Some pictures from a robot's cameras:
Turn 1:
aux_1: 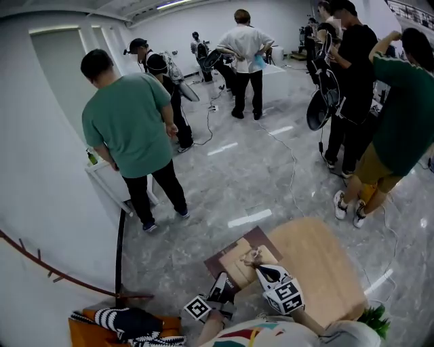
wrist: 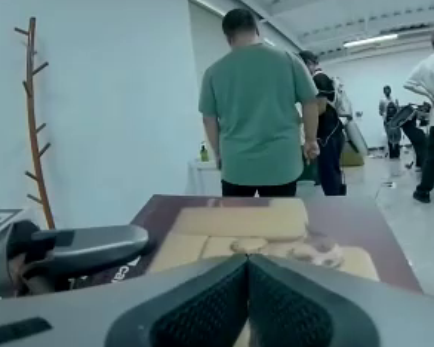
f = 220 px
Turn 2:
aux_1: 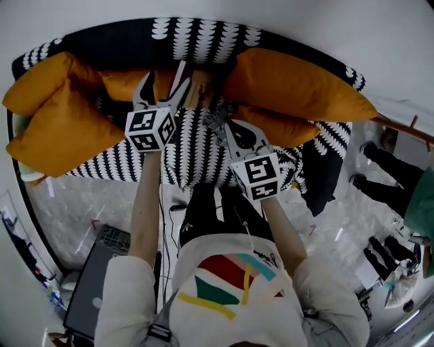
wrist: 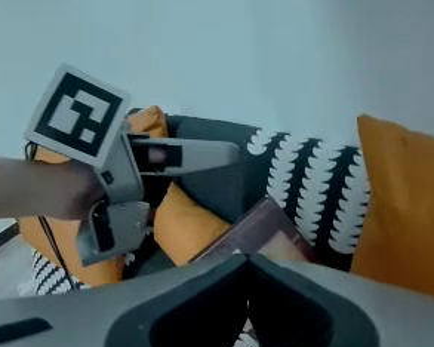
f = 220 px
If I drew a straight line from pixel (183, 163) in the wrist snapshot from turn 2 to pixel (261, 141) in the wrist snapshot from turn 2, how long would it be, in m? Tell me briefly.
~0.2 m
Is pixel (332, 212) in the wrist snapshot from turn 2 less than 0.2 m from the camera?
No
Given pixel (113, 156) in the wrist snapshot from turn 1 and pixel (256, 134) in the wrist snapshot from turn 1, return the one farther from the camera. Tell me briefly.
My answer is pixel (113, 156) in the wrist snapshot from turn 1.
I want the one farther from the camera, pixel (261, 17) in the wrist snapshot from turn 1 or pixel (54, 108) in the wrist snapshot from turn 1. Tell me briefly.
My answer is pixel (261, 17) in the wrist snapshot from turn 1.
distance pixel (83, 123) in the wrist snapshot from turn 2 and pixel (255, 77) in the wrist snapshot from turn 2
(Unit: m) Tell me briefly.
About 0.3 m apart.
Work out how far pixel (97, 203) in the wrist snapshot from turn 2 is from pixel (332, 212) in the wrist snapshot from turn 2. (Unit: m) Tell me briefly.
Estimated: 0.3 m.
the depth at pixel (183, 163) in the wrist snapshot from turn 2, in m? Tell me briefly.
0.2 m or so.
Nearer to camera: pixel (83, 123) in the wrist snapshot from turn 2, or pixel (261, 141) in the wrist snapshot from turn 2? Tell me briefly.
Pixel (83, 123) in the wrist snapshot from turn 2 is closer to the camera.
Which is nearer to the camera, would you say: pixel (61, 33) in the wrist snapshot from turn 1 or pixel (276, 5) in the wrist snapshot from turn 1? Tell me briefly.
Closer: pixel (61, 33) in the wrist snapshot from turn 1
